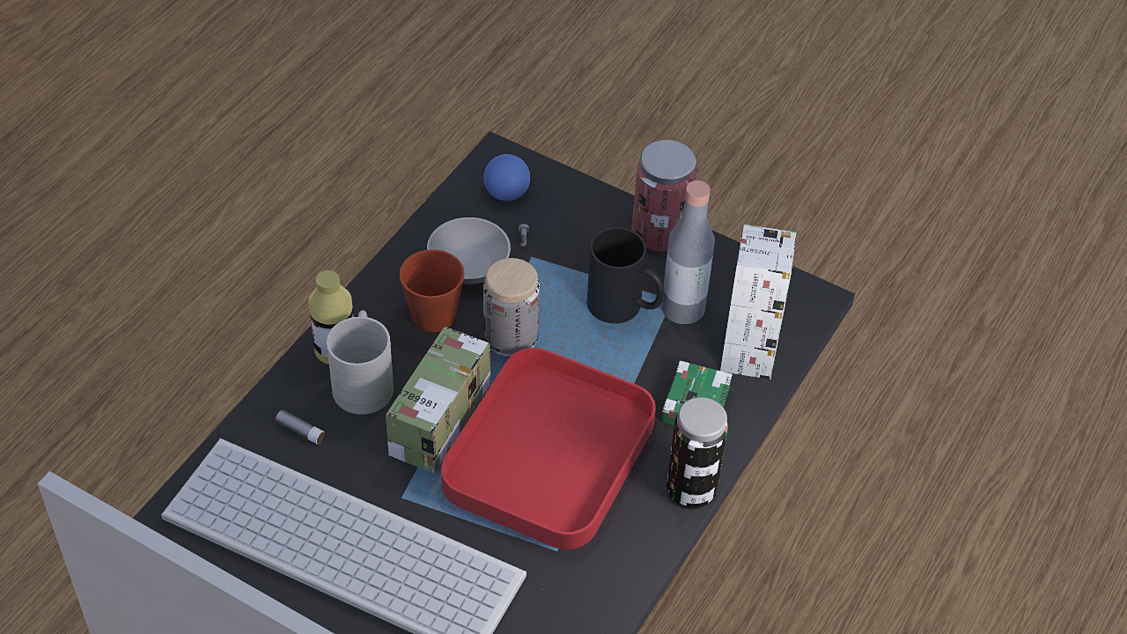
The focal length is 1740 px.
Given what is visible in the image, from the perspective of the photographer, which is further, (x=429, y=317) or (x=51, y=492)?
(x=429, y=317)

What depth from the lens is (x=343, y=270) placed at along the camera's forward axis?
3.382 metres

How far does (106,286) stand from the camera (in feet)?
10.951

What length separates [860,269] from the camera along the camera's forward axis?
3.423 meters

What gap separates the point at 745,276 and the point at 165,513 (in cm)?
76.9

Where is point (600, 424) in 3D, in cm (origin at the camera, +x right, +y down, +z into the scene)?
(4.8, 13.9, 224.3)

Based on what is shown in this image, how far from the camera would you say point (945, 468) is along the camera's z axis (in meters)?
3.119

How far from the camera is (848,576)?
2.966 meters

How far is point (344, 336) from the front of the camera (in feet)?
7.338

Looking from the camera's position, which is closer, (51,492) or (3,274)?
(51,492)

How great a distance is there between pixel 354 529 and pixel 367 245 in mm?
1380

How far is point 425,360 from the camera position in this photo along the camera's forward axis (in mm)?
2196

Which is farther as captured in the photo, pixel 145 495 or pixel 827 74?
pixel 827 74

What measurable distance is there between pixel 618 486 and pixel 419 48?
1864 mm

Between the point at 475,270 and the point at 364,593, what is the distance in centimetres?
53.8

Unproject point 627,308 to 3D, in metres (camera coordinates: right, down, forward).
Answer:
(0.086, -0.011, 2.341)

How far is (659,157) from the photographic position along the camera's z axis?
2358mm
